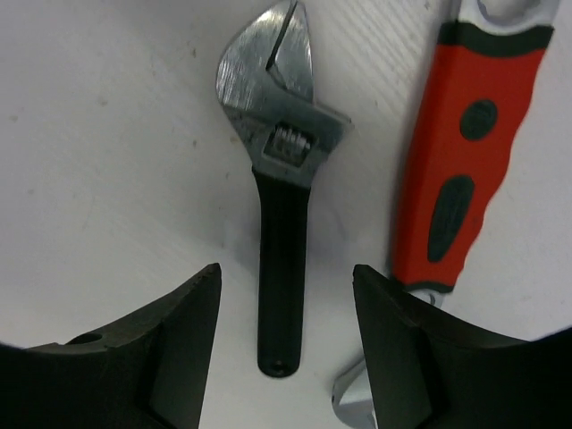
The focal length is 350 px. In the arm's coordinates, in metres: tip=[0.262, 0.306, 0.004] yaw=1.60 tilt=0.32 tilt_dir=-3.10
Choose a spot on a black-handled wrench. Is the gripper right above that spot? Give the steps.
Black-handled wrench: pixel (281, 224)
Going straight down, the gripper lands at: (285, 260)
Error right in the image ≈ -0.001 m
Error up in the image ≈ 0.019 m
Image right, in the arm's axes = (cos(yaw), sin(yaw)) = (cos(1.60), sin(1.60)) = (-0.029, 1.000)
Image up, in the arm's axes = (-sin(yaw), cos(yaw)) = (-1.000, -0.029)
Move = error right · image right + error up · image up = -0.001 · (-0.029, 1.000) + 0.019 · (-1.000, -0.029) = (-0.019, -0.002) m
New position = tip + move = (0.262, 0.306) + (-0.019, -0.002) = (0.243, 0.304) m
Length of the move = √((-0.019)² + (-0.002)²) = 0.019 m
Lined up (within 0.02 m)? 0.019 < 0.02, so yes
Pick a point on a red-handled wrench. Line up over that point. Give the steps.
Red-handled wrench: pixel (451, 170)
Going straight down, the gripper lands at: (285, 260)
Error right in the image ≈ 0.060 m
Error up in the image ≈ 0.046 m
Image right, in the arm's axes = (cos(yaw), sin(yaw)) = (cos(1.60), sin(1.60)) = (-0.029, 1.000)
Image up, in the arm's axes = (-sin(yaw), cos(yaw)) = (-1.000, -0.029)
Move = error right · image right + error up · image up = 0.060 · (-0.029, 1.000) + 0.046 · (-1.000, -0.029) = (-0.048, 0.059) m
New position = tip + move = (0.262, 0.306) + (-0.048, 0.059) = (0.214, 0.365) m
Length of the move = √((-0.048)² + 0.059²) = 0.076 m
Lined up already (within 0.02 m)? 0.076 ≥ 0.02, so no
